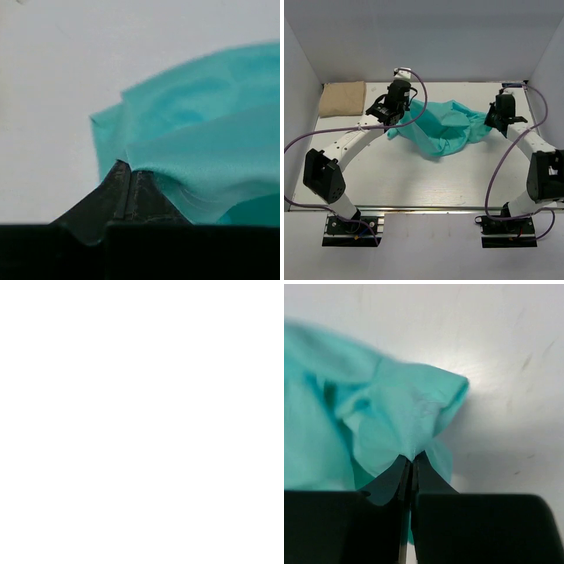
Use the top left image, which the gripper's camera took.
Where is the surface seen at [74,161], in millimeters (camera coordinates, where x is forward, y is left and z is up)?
(397, 75, -24)

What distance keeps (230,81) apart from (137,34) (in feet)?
0.431

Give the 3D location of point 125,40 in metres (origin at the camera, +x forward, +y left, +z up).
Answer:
(0.420, 0.018, 0.122)

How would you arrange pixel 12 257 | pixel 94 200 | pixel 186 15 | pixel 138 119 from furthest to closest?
pixel 186 15 → pixel 138 119 → pixel 94 200 → pixel 12 257

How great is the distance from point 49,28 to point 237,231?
0.449 metres

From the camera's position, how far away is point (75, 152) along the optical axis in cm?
39.9

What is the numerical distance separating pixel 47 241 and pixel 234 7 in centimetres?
42.8

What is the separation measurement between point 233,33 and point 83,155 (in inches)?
8.95

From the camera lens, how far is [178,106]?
36.7cm

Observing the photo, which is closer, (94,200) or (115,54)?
(94,200)

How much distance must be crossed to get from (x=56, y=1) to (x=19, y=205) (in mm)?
262

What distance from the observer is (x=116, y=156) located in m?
0.377

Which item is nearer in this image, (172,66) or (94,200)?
(94,200)

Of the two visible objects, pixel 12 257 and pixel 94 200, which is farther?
pixel 94 200

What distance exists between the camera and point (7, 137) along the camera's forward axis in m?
0.414

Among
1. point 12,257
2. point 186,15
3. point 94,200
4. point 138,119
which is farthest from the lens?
point 186,15

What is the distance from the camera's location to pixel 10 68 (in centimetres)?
43.3

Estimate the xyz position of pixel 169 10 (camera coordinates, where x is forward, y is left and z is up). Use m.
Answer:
(0.420, -0.036, 0.160)

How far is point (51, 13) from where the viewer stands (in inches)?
17.41

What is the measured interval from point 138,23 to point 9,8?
17.8 centimetres

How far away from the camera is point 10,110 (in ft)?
1.381

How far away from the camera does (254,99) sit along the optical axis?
35.9cm

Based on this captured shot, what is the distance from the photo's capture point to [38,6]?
1.468ft
